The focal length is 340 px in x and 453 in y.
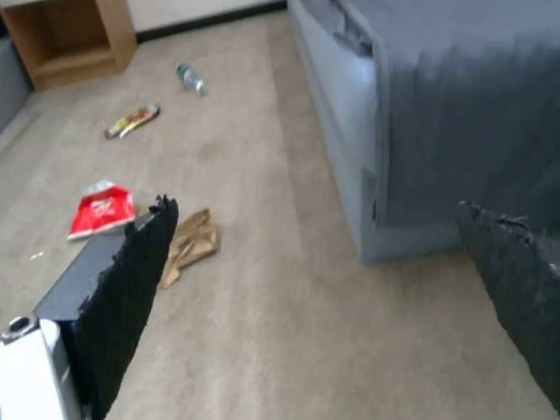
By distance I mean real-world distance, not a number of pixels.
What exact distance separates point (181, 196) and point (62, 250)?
0.29m

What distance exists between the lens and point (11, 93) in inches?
55.13

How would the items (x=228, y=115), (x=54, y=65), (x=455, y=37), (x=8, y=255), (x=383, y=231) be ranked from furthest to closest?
1. (x=54, y=65)
2. (x=228, y=115)
3. (x=8, y=255)
4. (x=383, y=231)
5. (x=455, y=37)

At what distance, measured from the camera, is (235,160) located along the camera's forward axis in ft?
3.08

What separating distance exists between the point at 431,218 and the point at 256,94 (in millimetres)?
820

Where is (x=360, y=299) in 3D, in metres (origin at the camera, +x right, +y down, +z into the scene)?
(0.142, 0.117, 0.587)

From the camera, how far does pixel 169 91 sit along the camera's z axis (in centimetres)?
132.4

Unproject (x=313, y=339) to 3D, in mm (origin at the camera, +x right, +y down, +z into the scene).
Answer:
(55, 160, 551)

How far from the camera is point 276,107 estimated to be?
110.1cm

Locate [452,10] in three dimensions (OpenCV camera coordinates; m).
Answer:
(0.236, -0.204, 0.453)

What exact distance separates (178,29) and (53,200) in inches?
43.30

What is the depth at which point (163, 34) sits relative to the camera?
1.80m

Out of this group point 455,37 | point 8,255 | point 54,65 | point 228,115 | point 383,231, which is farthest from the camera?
point 54,65

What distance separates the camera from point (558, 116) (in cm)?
43.9

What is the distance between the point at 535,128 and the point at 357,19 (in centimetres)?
26.7

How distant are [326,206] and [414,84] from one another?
371mm

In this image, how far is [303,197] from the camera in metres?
0.79

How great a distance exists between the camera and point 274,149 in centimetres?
94.4

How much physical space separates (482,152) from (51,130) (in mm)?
1395

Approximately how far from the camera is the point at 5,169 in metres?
1.12

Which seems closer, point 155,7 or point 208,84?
point 208,84

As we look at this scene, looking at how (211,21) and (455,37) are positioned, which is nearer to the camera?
(455,37)
